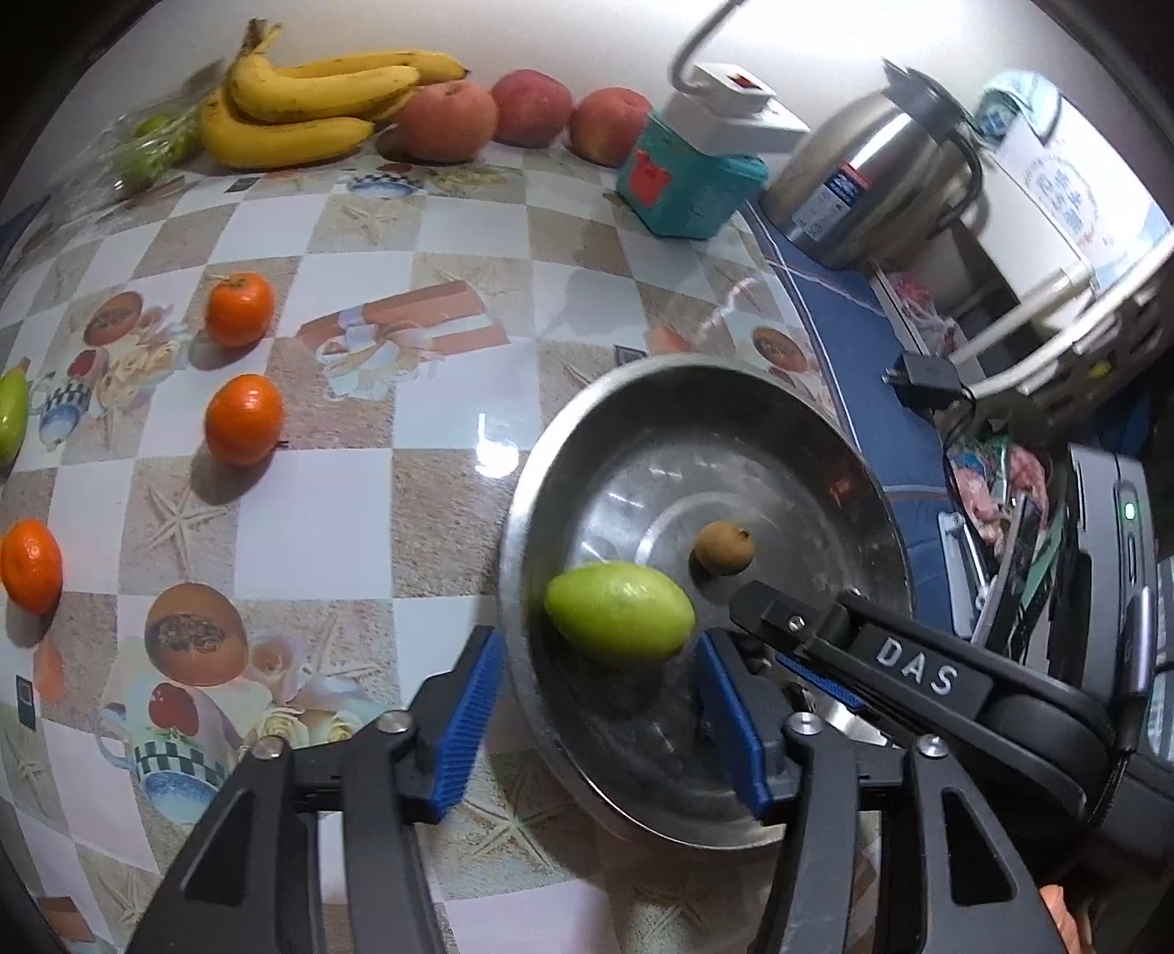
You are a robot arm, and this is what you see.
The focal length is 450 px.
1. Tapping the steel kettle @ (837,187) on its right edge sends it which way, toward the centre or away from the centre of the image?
Toward the centre
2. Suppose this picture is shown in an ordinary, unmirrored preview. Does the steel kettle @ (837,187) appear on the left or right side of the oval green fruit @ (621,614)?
Right
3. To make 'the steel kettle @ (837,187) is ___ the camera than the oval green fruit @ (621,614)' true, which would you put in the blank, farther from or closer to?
Farther from
